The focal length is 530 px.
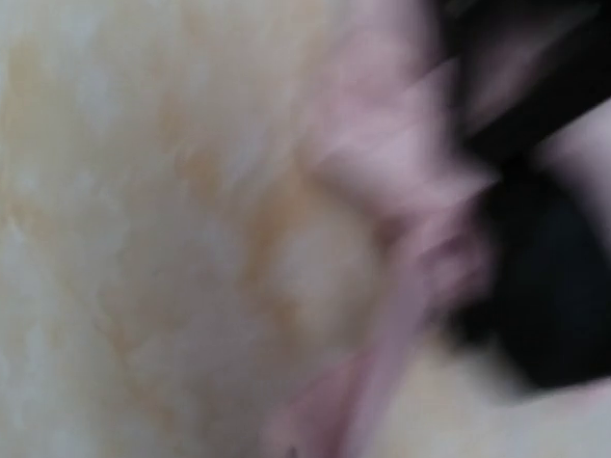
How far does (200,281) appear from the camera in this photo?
0.523ft

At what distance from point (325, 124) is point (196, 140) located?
2.05 inches

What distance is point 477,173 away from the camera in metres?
0.17

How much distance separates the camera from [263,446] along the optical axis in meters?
0.17

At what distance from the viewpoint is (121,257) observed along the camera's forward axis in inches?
5.76

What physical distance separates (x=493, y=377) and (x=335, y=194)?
0.12m

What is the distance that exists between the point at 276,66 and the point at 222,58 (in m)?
0.02

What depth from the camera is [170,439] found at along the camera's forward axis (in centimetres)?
14.8

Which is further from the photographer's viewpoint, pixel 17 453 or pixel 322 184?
pixel 322 184

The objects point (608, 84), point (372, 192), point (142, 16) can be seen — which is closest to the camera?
point (608, 84)

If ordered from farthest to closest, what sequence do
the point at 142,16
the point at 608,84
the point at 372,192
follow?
the point at 372,192
the point at 142,16
the point at 608,84

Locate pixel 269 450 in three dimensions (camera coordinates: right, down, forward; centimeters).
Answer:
(-1.2, 7.3, 16.6)

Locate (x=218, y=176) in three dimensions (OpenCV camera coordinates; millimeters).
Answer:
(-28, -17, 167)

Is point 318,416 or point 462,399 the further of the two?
point 462,399

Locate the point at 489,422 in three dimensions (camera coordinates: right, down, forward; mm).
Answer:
(86, 90, 232)

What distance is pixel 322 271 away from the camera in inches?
7.32

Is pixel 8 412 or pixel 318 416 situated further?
pixel 318 416

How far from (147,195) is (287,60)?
0.07 m

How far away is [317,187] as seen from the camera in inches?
7.43

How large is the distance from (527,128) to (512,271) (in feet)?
0.14

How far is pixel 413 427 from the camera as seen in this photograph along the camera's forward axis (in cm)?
20.4

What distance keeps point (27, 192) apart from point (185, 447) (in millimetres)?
87

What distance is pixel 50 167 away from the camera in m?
0.14
